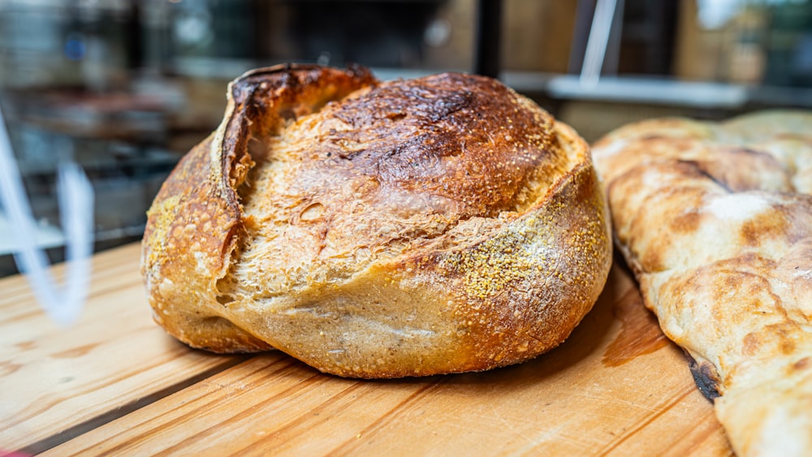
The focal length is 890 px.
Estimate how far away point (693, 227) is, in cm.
50.3
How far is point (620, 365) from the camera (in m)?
0.453
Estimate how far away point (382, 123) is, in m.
0.476
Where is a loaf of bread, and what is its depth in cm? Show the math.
Location: (379, 224)
Edges: (149, 227), (606, 224)
Size in pixels = sqrt((606 - 149)^2 + (227 - 224)^2) = 457 px
Real size: about 23.0 cm
Distance = focal length * real size / size in pixels = 890 * 23.0 / 457 = 44.8 cm
